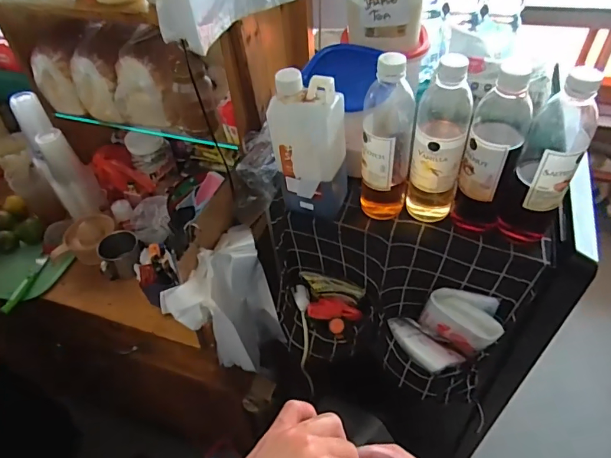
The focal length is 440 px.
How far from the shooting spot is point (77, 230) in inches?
38.49

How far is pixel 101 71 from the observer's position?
0.847 metres

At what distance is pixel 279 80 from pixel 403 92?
0.152 metres

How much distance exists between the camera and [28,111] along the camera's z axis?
0.970 metres

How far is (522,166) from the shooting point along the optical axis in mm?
546

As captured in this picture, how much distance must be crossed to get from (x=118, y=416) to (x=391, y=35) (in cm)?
140.8

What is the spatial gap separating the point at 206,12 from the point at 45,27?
1.599 feet

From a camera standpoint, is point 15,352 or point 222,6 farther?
point 15,352

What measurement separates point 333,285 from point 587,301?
1.655 m

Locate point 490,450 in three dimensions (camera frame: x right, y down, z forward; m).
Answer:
(0.572, 0.684, 1.363)

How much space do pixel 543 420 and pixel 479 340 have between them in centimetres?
111.1

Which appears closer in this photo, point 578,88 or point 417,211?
point 578,88

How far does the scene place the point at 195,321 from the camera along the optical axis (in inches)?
27.27

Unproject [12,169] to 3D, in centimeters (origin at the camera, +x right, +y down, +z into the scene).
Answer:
(-76.3, -15.6, 114.7)

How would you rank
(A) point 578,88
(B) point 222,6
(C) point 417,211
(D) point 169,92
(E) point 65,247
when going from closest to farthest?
(A) point 578,88 < (B) point 222,6 < (C) point 417,211 < (D) point 169,92 < (E) point 65,247

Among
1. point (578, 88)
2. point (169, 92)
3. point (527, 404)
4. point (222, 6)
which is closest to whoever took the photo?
point (578, 88)

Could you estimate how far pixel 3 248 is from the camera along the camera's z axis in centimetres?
101.7

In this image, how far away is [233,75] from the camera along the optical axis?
0.744m

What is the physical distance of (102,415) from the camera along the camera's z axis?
55.75 inches

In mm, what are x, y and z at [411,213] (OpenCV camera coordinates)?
(160, -23, 662)

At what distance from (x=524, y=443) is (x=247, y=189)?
1269 millimetres

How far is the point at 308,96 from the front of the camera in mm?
540

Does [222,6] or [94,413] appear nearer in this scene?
[222,6]
